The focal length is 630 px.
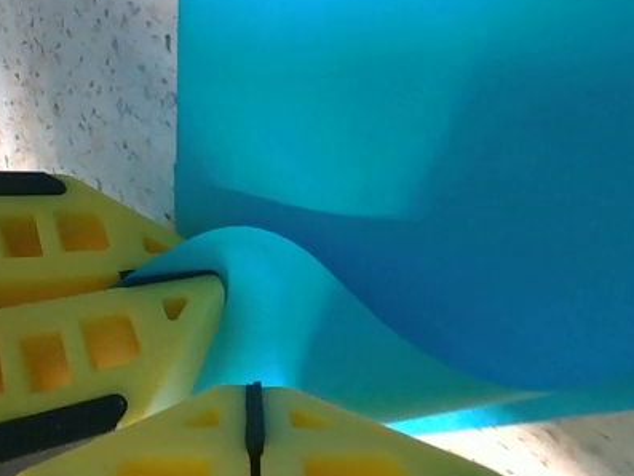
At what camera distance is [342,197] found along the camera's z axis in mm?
106

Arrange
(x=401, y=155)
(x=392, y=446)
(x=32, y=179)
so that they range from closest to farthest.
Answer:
1. (x=392, y=446)
2. (x=401, y=155)
3. (x=32, y=179)

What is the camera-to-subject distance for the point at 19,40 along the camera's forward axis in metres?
0.17

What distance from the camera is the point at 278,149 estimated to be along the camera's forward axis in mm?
112

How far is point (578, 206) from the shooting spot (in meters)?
0.08

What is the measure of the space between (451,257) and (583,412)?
0.03 m

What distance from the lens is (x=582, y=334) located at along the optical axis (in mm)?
87

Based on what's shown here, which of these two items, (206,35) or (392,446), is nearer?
(392,446)

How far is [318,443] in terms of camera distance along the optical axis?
74 millimetres

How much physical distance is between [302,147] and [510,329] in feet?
0.14

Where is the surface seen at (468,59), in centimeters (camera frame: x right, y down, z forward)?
(2.0, -2.4, 8.4)

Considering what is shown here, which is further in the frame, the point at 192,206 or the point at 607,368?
the point at 192,206

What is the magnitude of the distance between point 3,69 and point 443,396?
6.14 inches

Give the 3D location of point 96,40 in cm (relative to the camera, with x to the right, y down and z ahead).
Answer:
(-5.2, -4.7, 14.0)

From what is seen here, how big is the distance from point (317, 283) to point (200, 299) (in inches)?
0.92

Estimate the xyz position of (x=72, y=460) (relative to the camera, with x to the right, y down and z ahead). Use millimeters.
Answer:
(-26, 24, 67)

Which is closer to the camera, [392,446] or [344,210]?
[392,446]

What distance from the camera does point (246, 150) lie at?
0.12 meters

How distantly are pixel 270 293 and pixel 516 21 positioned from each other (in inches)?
2.60

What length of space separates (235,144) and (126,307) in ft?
0.12

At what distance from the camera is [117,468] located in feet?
0.22

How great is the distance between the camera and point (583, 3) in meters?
0.07

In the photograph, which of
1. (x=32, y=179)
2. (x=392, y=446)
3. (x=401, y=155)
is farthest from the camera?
(x=32, y=179)
